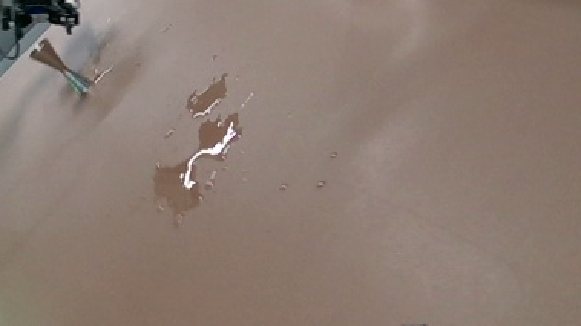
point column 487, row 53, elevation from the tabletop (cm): 0.0
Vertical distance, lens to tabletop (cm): 33.6
